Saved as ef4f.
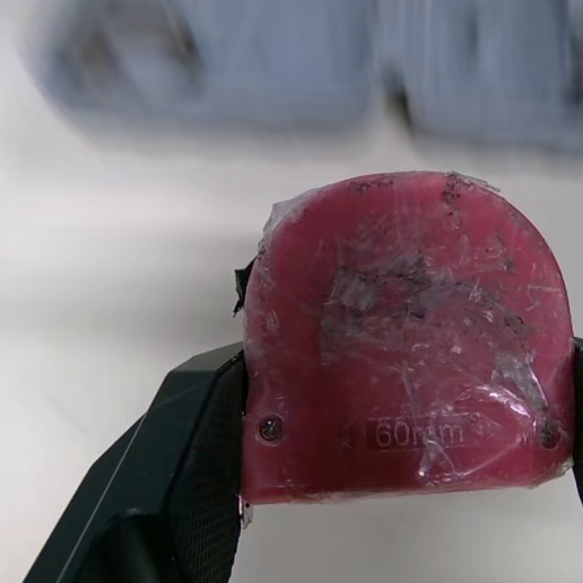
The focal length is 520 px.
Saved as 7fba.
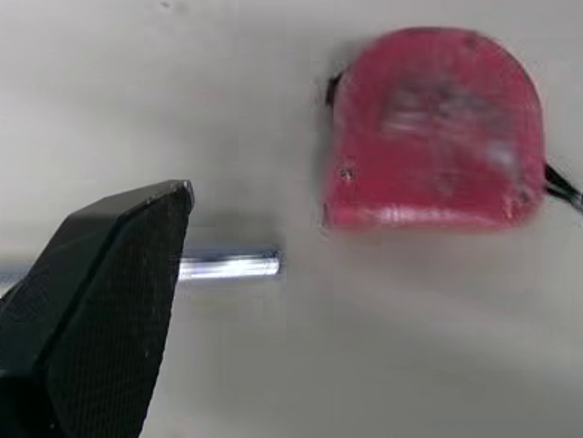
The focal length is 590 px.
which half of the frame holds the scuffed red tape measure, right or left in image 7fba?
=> Right
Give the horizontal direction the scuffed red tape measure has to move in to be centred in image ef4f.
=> Left
